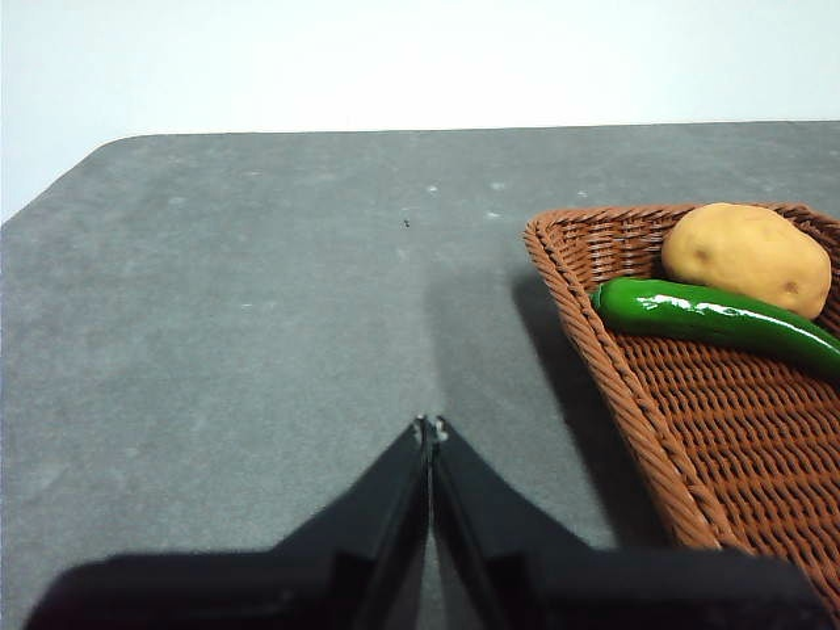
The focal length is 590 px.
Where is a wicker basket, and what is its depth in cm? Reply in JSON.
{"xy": [730, 432], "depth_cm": 27.8}
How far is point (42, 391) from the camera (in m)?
0.321
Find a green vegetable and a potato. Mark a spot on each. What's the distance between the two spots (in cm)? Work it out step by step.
Green vegetable: at (637, 307), depth ≈ 33.1 cm
Potato: at (733, 248), depth ≈ 32.5 cm
Offset across the image ≈ 5.9 cm
Depth offset = 33.1 − 32.5 = 0.6 cm
Total distance = √(offset across the image² + depth offset²) = √(5.9² + 0.6²) = 5.9 cm
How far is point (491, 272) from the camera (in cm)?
43.3
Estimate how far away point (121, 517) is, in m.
0.254
